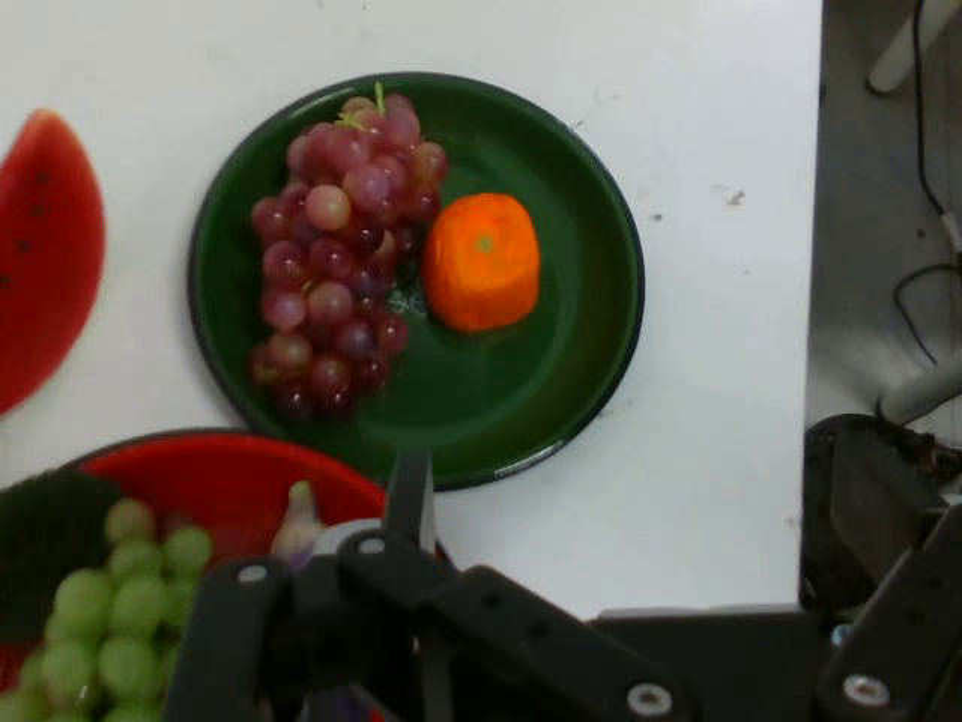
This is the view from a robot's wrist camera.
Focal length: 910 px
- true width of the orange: 6 cm
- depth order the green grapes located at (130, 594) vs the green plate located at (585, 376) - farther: The green plate
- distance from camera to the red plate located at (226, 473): 41 cm
